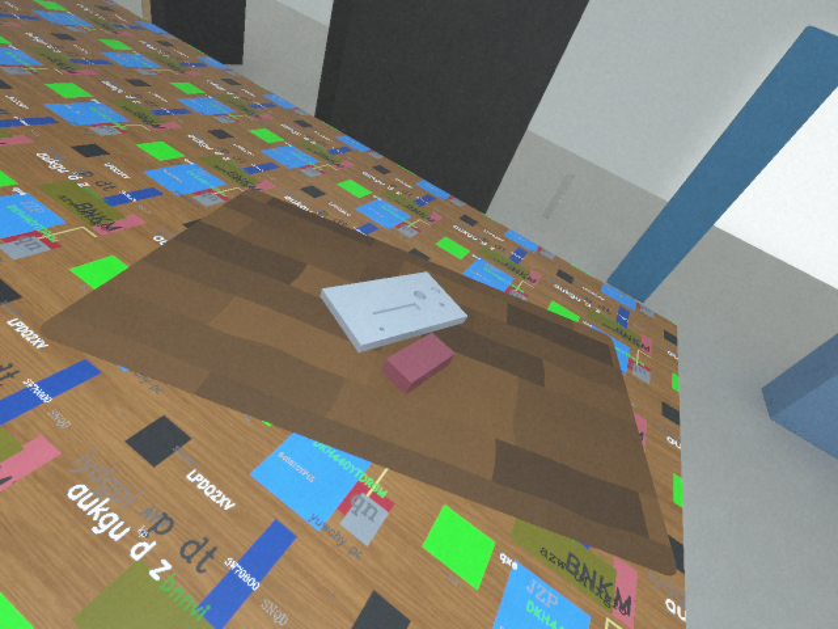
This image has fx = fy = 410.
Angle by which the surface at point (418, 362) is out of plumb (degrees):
90
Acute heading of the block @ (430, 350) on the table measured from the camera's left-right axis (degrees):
48
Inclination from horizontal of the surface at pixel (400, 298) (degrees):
1
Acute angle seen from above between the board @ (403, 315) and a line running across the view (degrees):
36
